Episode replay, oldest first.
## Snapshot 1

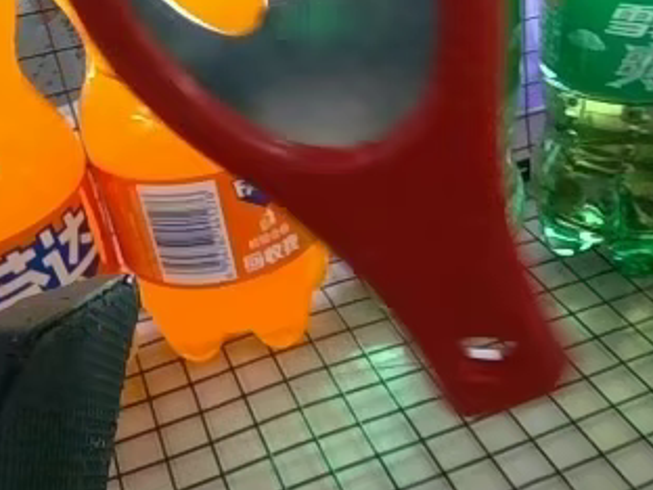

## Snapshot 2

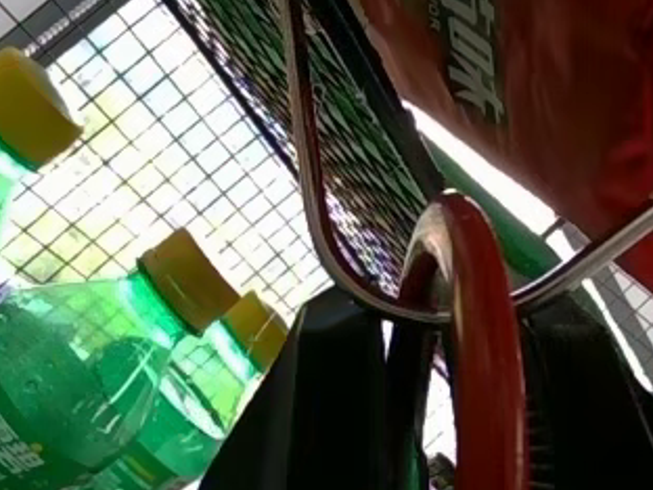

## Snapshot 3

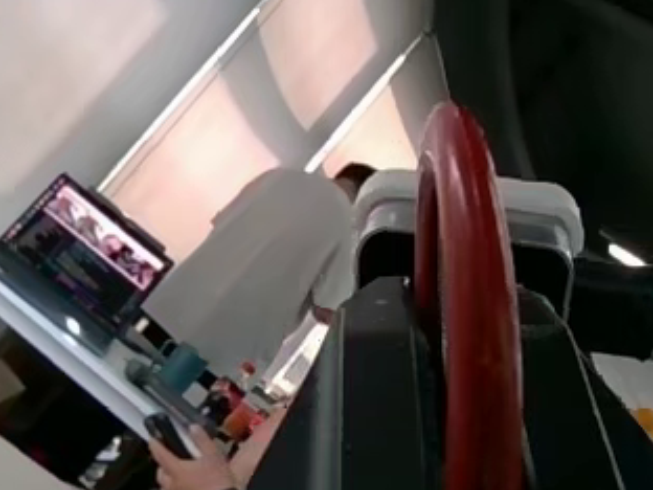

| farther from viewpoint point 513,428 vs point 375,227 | Point 375,227 |
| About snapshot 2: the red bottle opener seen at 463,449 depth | 62 mm |
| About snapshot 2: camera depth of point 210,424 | 313 mm |
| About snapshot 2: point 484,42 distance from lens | 102 mm |
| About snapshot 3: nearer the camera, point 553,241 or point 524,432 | Point 524,432 |
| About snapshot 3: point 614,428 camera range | 68 mm |
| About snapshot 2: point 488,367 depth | 64 mm |
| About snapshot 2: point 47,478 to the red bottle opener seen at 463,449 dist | 210 mm |
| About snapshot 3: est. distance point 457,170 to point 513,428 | 23 mm |
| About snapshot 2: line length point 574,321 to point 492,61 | 37 mm |
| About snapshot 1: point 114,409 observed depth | 92 mm |
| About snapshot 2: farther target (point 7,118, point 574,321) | Point 7,118 |
